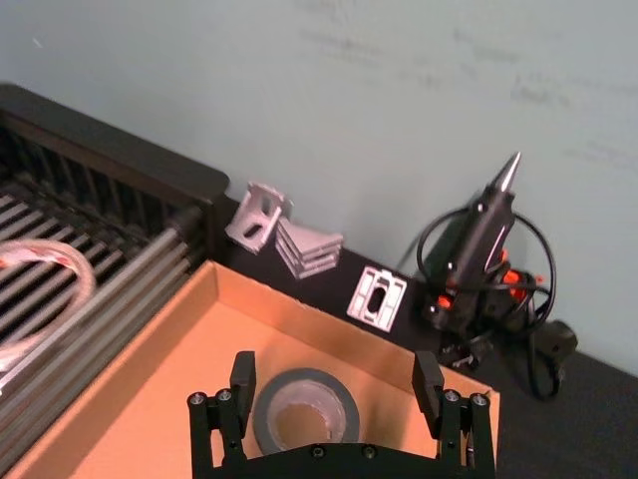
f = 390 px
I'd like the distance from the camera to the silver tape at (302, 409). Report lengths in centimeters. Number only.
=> 24.4
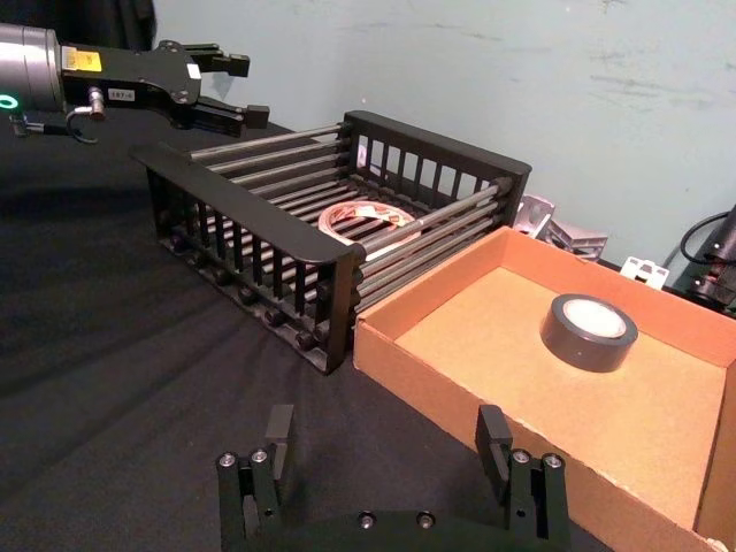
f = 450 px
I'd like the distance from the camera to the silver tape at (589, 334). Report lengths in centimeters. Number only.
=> 30.3
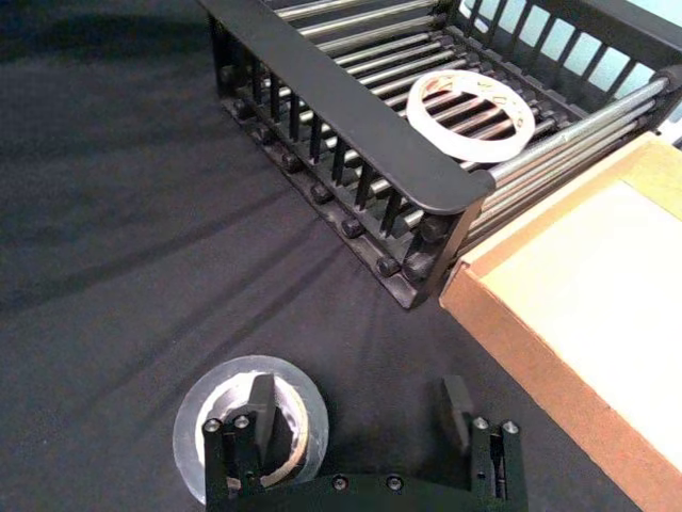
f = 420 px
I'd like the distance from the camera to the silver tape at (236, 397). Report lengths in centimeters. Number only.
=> 17.5
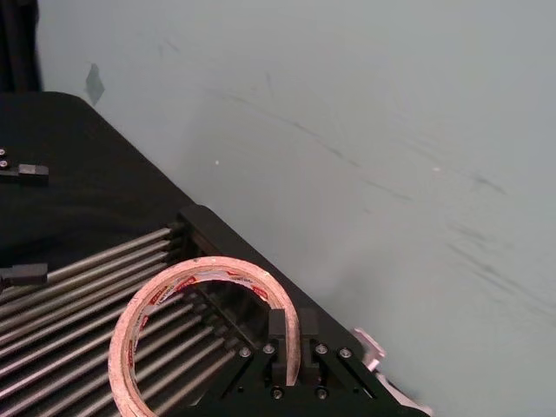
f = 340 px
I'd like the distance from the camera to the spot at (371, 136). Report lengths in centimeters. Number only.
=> 30.9
